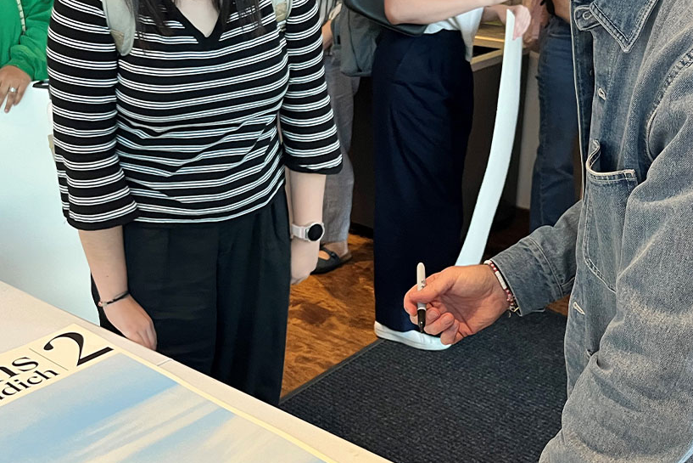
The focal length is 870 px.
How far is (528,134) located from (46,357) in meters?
2.71

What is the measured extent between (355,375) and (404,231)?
452 millimetres

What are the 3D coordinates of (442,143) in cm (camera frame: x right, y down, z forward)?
(28, -26, 255)

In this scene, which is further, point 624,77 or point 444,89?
point 444,89

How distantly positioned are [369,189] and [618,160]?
9.17 feet

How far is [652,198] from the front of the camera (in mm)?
630

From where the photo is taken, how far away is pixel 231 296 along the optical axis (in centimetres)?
162

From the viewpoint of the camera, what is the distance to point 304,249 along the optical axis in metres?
1.70

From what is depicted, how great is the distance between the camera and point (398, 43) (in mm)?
2450

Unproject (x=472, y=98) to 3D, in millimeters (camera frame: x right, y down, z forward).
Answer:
(377, -396, 2582)

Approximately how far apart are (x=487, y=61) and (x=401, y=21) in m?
1.00

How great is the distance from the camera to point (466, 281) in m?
1.05

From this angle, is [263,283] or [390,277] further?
[390,277]

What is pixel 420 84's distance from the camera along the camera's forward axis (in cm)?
246

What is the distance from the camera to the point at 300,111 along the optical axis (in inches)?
61.6

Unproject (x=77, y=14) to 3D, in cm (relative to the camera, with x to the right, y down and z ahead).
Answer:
(-40, -32, 128)

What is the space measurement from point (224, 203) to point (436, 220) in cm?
126

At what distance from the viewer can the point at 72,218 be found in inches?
55.4

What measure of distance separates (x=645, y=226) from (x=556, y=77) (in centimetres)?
241

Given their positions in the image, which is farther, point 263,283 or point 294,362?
point 294,362

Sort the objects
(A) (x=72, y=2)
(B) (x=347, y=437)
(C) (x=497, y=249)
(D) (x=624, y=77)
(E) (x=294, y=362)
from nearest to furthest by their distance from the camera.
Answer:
(D) (x=624, y=77), (A) (x=72, y=2), (B) (x=347, y=437), (E) (x=294, y=362), (C) (x=497, y=249)

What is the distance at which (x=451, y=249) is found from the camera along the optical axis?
271cm

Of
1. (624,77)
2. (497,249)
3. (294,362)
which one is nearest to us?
(624,77)
